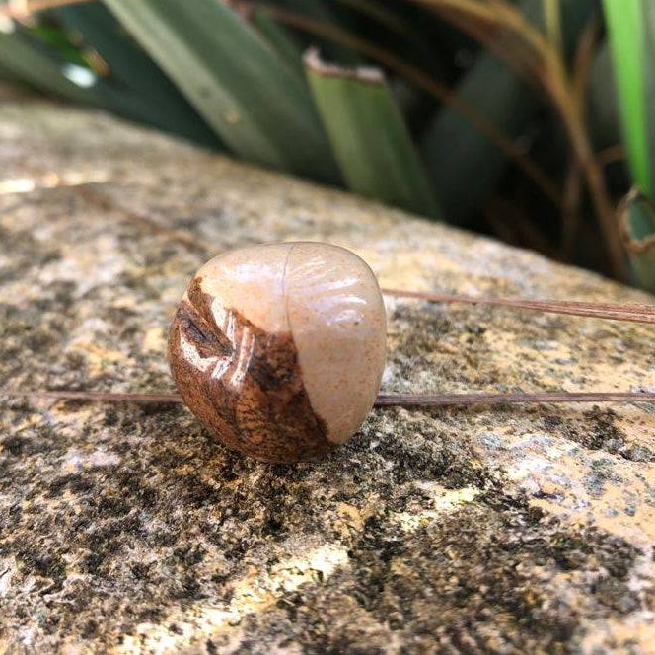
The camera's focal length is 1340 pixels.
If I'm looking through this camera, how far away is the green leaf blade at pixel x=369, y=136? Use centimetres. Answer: Maybe 22.9 cm.
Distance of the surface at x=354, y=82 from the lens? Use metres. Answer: Its depth is about 0.218 m.
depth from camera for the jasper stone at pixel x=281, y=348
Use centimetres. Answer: Depth: 16.1 cm.
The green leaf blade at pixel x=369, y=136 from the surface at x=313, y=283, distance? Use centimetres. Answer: Best guess: 7.1 cm.
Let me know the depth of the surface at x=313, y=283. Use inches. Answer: Looks like 6.4 in.
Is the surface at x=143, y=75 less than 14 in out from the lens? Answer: yes
